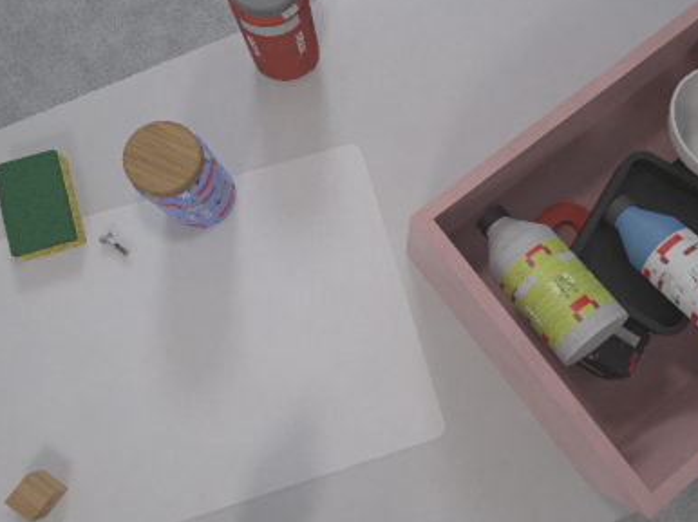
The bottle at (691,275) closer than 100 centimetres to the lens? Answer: Yes.
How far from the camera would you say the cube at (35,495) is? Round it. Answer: Approx. 68 centimetres.
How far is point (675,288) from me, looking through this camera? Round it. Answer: Approx. 55 centimetres.
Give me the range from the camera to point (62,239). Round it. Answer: Approx. 72 centimetres.
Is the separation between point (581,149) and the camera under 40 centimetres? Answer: No.
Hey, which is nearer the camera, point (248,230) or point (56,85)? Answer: Point (248,230).
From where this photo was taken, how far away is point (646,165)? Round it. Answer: Approx. 62 centimetres.
